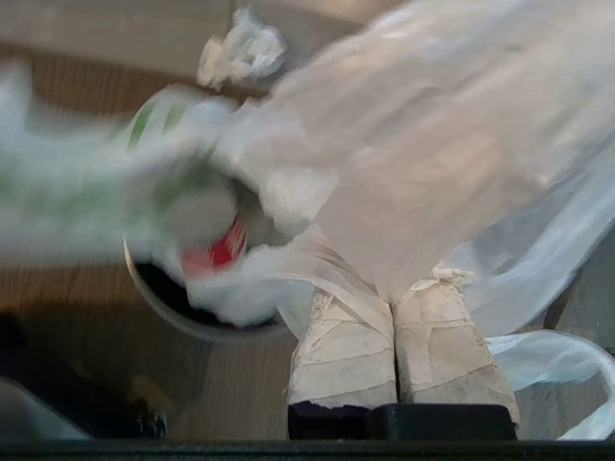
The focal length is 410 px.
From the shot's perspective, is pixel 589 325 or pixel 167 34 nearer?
pixel 167 34

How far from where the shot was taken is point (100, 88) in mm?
642

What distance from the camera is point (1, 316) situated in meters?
0.627

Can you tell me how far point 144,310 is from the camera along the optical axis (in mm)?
664

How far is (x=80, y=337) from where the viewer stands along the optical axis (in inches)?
25.63

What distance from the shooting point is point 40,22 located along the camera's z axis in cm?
62.5

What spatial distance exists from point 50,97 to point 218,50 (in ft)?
0.822

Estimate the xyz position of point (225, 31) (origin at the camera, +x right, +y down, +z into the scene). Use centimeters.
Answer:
(-12.9, -31.7, 67.3)

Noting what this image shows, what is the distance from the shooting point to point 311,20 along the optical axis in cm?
69.7

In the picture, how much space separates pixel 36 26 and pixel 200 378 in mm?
578

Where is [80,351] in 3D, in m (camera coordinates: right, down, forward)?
(-0.341, 0.183, 0.652)

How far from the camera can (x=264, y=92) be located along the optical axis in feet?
2.171

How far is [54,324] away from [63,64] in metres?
0.383

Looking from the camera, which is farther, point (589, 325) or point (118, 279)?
point (589, 325)

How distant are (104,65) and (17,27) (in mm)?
117

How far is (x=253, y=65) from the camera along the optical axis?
2.149 ft

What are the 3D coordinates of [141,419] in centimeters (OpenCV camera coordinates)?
(-25.2, 28.9, 65.0)

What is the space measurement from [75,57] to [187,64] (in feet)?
0.510

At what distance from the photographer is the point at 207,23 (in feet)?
2.189

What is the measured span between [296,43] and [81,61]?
1.067ft
